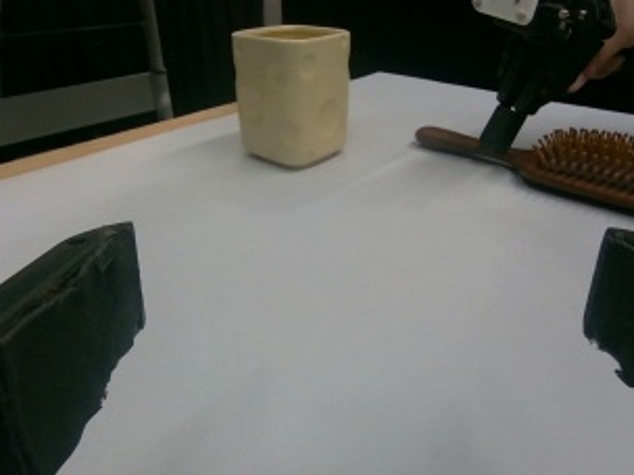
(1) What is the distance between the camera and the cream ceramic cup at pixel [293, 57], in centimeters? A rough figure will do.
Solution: Its depth is about 35 cm.
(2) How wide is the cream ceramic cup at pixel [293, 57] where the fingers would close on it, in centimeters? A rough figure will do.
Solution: Around 10 cm across.
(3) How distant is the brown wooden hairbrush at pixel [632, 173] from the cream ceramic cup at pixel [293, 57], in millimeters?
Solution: approx 274 mm
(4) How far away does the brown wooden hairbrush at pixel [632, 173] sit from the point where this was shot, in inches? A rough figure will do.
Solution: Maybe 13 in.
